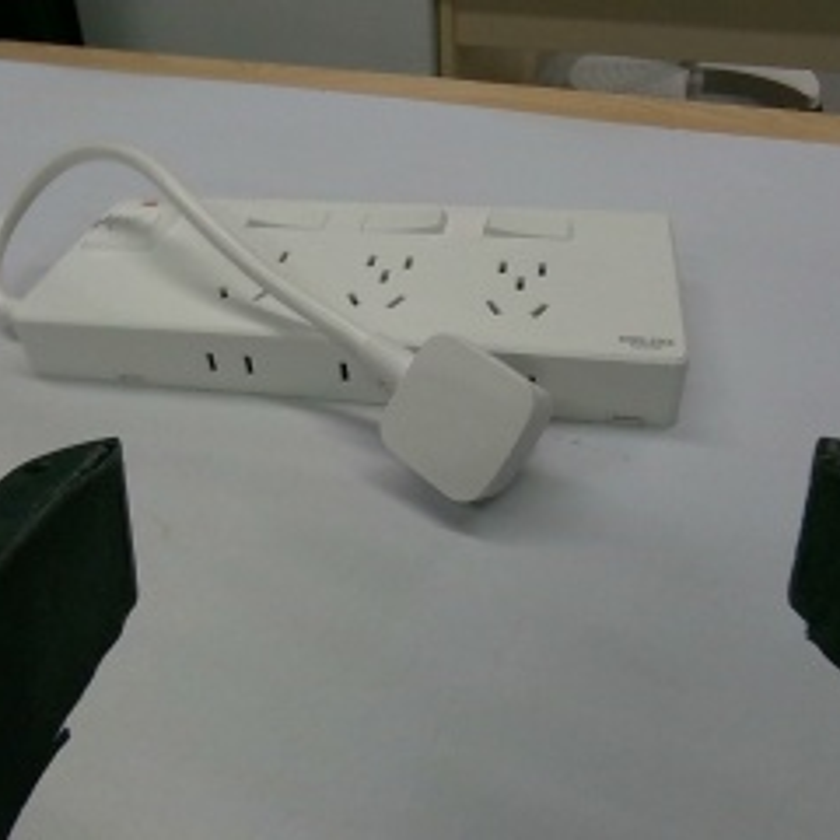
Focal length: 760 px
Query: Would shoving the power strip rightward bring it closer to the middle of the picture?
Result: no
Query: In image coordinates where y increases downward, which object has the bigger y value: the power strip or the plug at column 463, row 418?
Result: the plug
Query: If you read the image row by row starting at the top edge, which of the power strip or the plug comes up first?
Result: the power strip
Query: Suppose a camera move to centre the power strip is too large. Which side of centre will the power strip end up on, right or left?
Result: left
